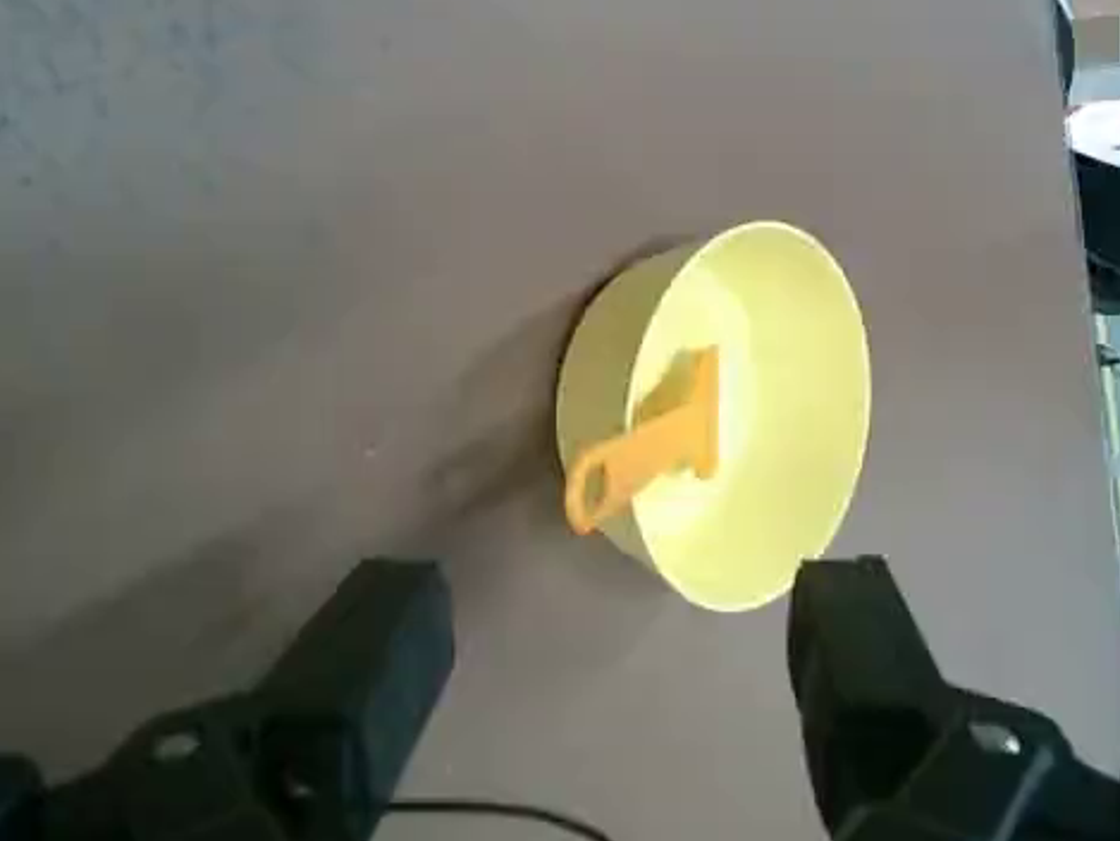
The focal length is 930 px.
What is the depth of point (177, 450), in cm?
20.2
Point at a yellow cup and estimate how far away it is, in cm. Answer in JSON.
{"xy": [753, 311], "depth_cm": 33.1}
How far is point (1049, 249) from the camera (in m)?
0.556
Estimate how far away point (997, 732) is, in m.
0.096
